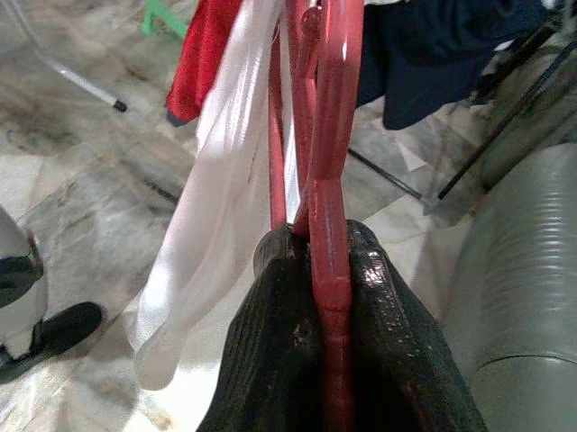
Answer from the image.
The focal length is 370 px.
depth to the point at <196, 38>: 533 millimeters.
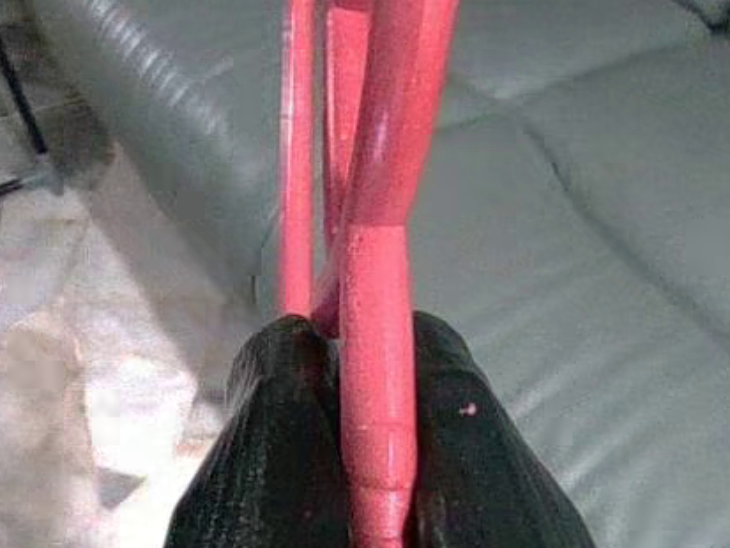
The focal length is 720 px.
depth to the point at <151, 117>: 636 millimeters.
